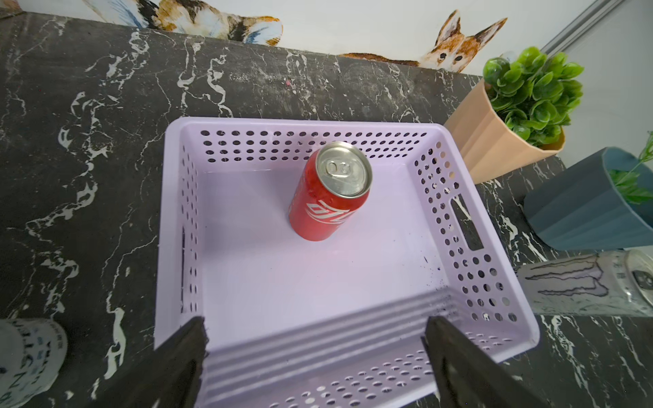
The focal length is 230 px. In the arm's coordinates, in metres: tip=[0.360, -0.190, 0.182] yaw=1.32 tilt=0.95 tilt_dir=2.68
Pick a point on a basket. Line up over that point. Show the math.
Basket: pixel (316, 313)
Going straight down, the gripper lands at: (274, 322)
Gap right in the picture: about 0.046 m
Gap up in the picture: about 0.008 m
Picture right, in the arm's axes = (cos(yaw), sin(yaw)) = (cos(1.32), sin(1.32)) = (0.248, 0.969)
Picture up, in the arm's axes = (-sin(yaw), cos(yaw)) = (-0.969, 0.248)
Move = gap right * picture right + gap up * picture up = 0.046 * (0.248, 0.969) + 0.008 * (-0.969, 0.248) = (0.004, 0.047) m
Target = tip + move = (0.360, -0.190) + (0.004, 0.047) = (0.364, -0.143) m
Distance to move = sqrt(0.004^2 + 0.047^2) = 0.047 m
Lined up to begin with (within 0.02 m)? 0.047 >= 0.02, so no
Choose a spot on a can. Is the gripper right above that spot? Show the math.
Can: pixel (588, 284)
Going straight down, the gripper lands at: (274, 322)
Gap right in the picture: about 0.319 m
Gap up in the picture: about 0.032 m
Picture right, in the arm's axes = (cos(yaw), sin(yaw)) = (cos(1.32), sin(1.32)) = (0.248, 0.969)
Picture up, in the arm's axes = (-sin(yaw), cos(yaw)) = (-0.969, 0.248)
Move = gap right * picture right + gap up * picture up = 0.319 * (0.248, 0.969) + 0.032 * (-0.969, 0.248) = (0.048, 0.317) m
Target = tip + move = (0.360, -0.190) + (0.048, 0.317) = (0.408, 0.127) m
Distance to move = sqrt(0.048^2 + 0.317^2) = 0.321 m
Lined up (within 0.02 m)? 0.321 >= 0.02, so no
